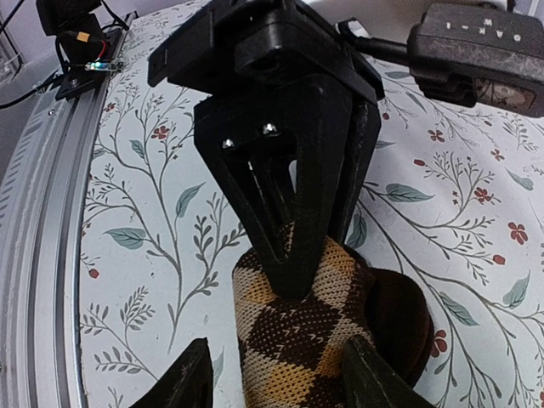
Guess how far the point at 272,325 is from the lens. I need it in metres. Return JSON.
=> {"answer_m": 0.094}
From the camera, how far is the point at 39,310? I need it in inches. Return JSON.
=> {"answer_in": 5.4}
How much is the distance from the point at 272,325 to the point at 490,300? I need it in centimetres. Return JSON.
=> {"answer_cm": 12.2}
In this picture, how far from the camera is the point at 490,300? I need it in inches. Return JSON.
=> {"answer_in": 4.8}
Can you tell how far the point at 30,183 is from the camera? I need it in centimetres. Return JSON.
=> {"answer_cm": 20.3}
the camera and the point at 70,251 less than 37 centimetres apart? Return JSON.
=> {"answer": true}
